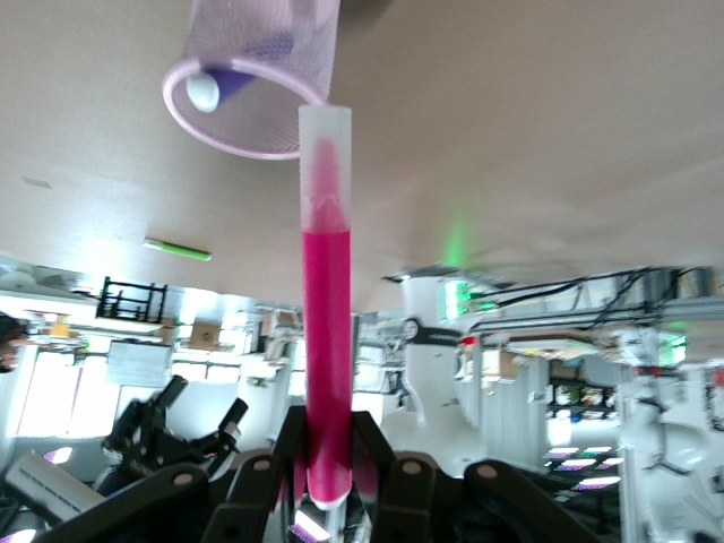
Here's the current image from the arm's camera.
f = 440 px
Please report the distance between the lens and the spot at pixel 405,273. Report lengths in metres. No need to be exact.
0.92 m

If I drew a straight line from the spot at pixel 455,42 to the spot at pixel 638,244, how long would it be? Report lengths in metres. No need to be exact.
0.50 m

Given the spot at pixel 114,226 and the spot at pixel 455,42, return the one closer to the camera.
The spot at pixel 455,42

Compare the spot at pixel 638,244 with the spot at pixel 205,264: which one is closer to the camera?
The spot at pixel 638,244

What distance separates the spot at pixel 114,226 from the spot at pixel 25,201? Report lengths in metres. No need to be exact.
0.13 m

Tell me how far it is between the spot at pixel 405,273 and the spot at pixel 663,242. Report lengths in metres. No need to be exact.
0.45 m

